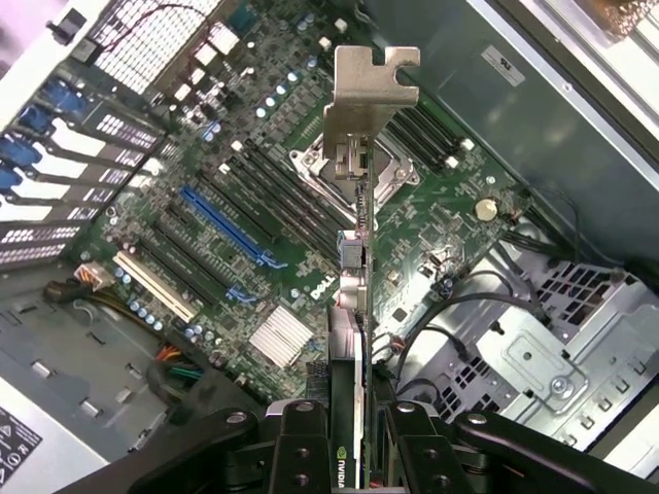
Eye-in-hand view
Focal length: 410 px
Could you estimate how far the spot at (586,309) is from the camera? 309 millimeters.
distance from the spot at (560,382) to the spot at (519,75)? Looks like 218 millimeters.
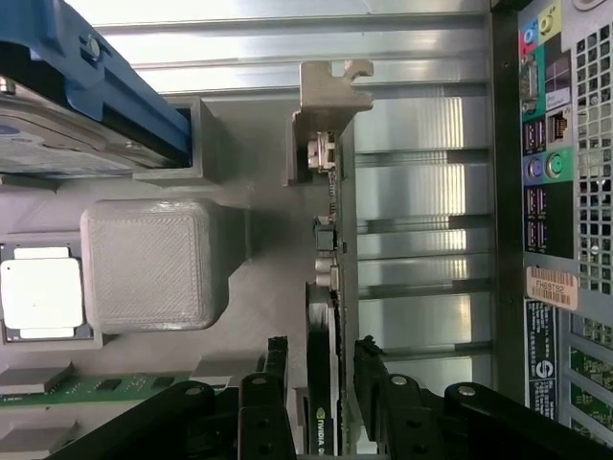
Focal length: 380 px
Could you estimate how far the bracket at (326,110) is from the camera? 101 millimeters.
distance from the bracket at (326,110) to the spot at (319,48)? Looks like 141 millimeters.
